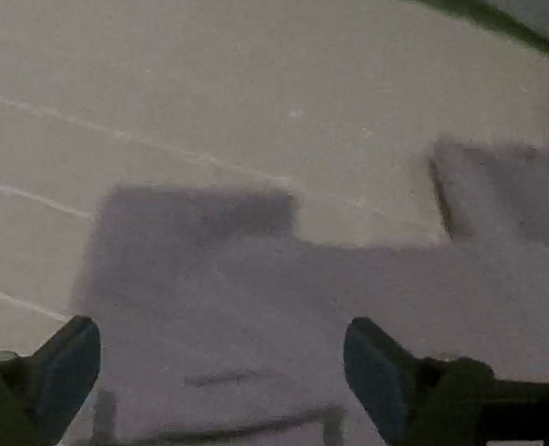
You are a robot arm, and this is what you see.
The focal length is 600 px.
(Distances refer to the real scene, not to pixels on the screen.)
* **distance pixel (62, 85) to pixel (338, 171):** 0.142m.
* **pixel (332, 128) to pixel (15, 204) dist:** 0.163m.
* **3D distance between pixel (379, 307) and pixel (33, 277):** 0.143m.
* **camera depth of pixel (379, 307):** 0.256m.
